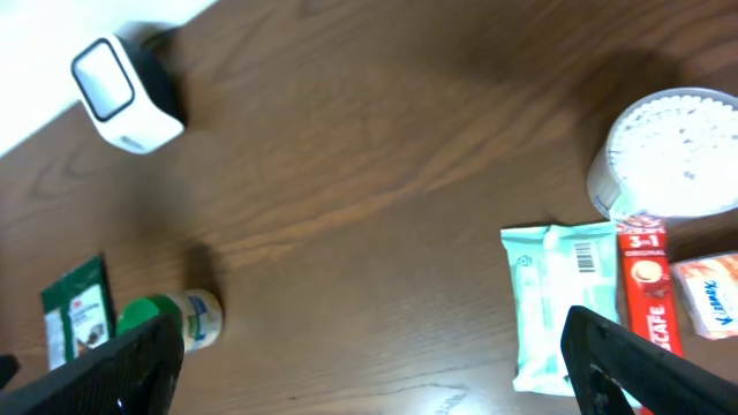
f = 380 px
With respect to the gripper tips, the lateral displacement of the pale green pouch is 16 centimetres right.
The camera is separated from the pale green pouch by 30 centimetres.
